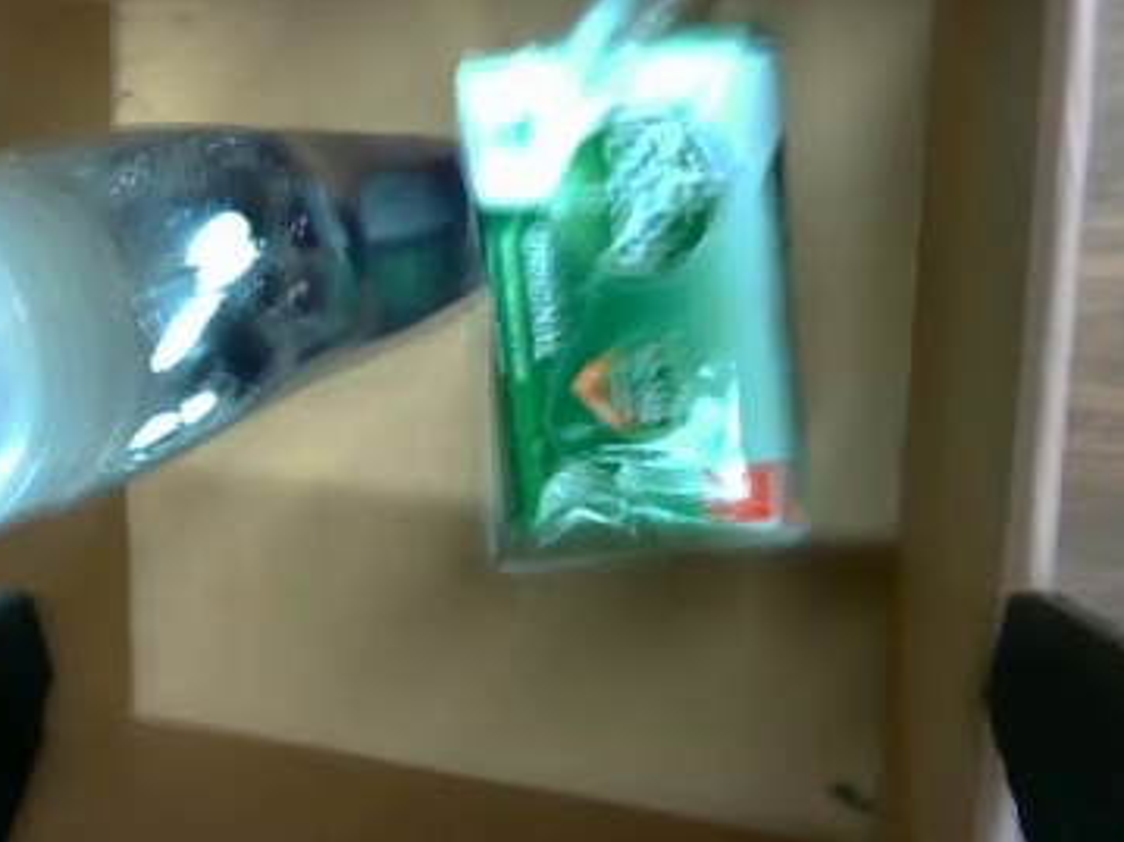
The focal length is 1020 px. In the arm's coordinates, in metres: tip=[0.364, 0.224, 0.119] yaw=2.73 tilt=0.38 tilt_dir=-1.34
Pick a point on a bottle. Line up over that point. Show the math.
Bottle: pixel (4, 320)
Where the gripper would land: (624, 413)
Gap right in the picture ≈ -0.053 m
Gap up in the picture ≈ 0.028 m
Picture right, in the arm's axes = (cos(yaw), sin(yaw)) = (cos(2.73), sin(2.73)) = (-0.916, 0.400)
Picture up, in the arm's axes = (-sin(yaw), cos(yaw)) = (-0.400, -0.916)
Move = gap right × picture right + gap up × picture up = -0.053 × (-0.916, 0.400) + 0.028 × (-0.400, -0.916) = (0.037, -0.047) m
Goal = tip + move = (0.364, 0.224) + (0.037, -0.047) = (0.401, 0.177) m
Length of the move = √(0.037² + (-0.047)²) = 0.060 m
Already lined up (within 0.02 m)? 0.060 ≥ 0.02, so no
